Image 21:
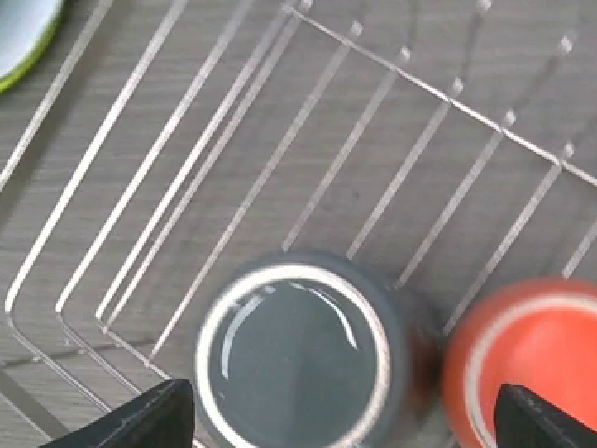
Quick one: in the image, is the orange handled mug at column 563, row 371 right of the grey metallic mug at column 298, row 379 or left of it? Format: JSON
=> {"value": "right"}
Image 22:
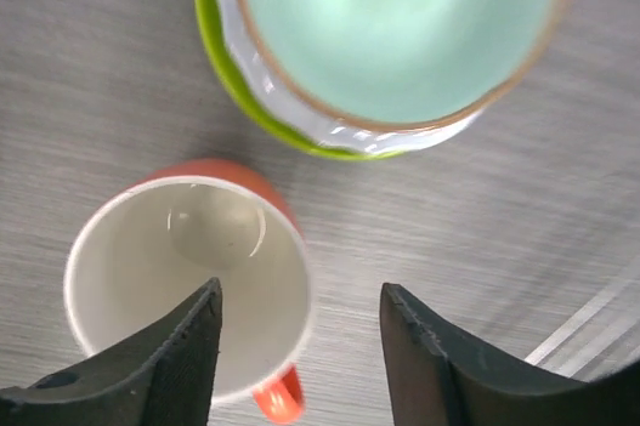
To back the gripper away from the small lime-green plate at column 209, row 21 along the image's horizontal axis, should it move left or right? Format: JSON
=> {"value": "right"}
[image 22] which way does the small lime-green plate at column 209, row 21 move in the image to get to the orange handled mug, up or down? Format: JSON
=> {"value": "down"}
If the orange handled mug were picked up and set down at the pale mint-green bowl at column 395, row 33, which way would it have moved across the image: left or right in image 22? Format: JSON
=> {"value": "right"}
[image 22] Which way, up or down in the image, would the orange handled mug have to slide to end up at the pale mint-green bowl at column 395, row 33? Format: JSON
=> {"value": "up"}
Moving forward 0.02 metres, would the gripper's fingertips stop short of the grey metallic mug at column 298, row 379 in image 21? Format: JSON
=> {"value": true}
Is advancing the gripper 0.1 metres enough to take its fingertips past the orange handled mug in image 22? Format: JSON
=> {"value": true}
